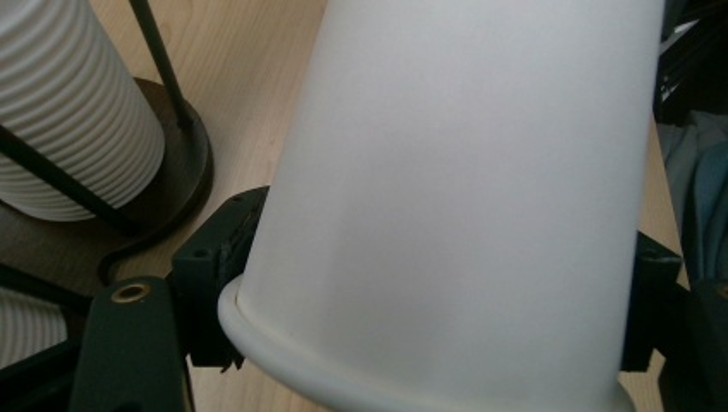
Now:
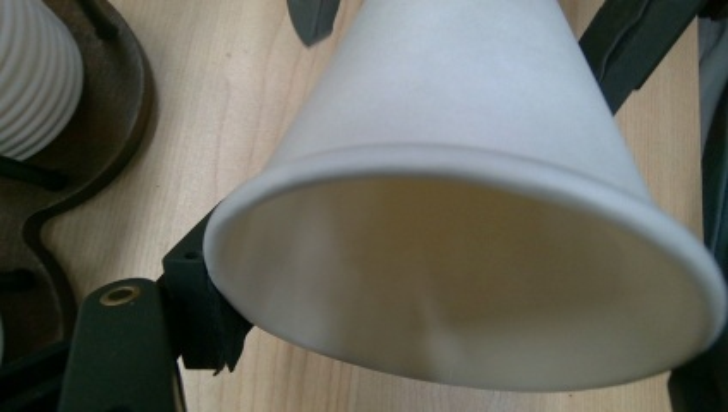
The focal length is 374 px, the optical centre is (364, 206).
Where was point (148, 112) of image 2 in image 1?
[206, 181]
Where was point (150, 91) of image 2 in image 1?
[209, 166]
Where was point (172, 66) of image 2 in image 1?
[228, 149]
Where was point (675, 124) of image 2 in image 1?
[649, 204]
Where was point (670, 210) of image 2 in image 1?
hidden
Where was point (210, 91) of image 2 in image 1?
[255, 168]
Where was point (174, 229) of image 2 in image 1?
hidden
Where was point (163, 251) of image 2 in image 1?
hidden
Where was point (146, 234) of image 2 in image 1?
hidden
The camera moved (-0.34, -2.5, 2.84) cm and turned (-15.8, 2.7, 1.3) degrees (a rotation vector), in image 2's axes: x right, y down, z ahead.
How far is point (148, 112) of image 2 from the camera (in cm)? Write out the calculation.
Same point in image 1: (206, 181)
Lens distortion: small
With the camera's turn undone = (206, 181) rotated by (15.8, -2.7, -1.3) degrees = (173, 75)
Parallax in y = 75 - 112 = -37 px
Pixels from centre = 75 - 206 = -131 px
Depth = (focal length * move down - pixels from centre * move ahead) / parallax = (374 * (-2.5) - (-131) * 2.84) / (-37) = (-935 - (-372.04)) / (-37) = -562.96 / (-37) = 15.2 cm
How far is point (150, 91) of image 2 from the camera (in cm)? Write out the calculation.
Same point in image 1: (209, 166)
Lens distortion: small
With the camera's turn undone = (209, 166) rotated by (15.8, -2.7, -1.3) degrees = (174, 58)
Parallax in y = 58 - 91 = -33 px
Pixels from centre = 58 - 206 = -148 px
Depth = (focal length * move down - pixels from centre * move ahead) / parallax = (374 * (-2.5) - (-148) * 2.84) / (-33) = (-935 - (-420.32)) / (-33) = -514.68 / (-33) = 15.6 cm
